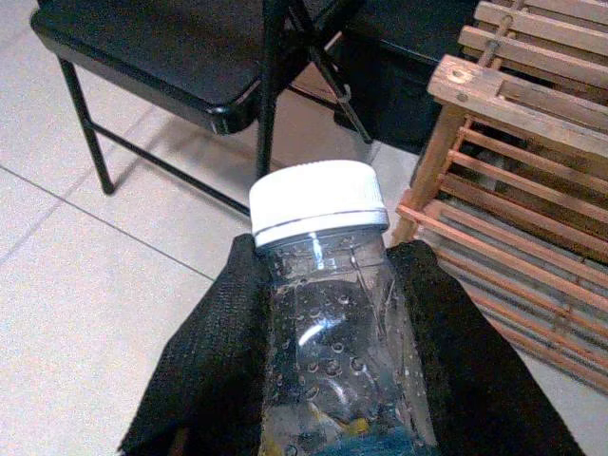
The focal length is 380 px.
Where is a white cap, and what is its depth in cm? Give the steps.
Pixel: (332, 194)
Endpoints: (250, 209), (379, 192)
Apparent span = sqrt((379 - 250)^2 + (209 - 192)^2) = 130 px
Real span ≈ 2.9 cm
Depth = focal length * real span / apparent span = 380 * 2.9 / 130 = 8.5 cm
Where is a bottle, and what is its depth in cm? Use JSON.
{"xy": [345, 394], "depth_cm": 7.6}
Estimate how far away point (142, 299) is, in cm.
71.3
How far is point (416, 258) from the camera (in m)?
0.089
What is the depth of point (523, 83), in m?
0.291
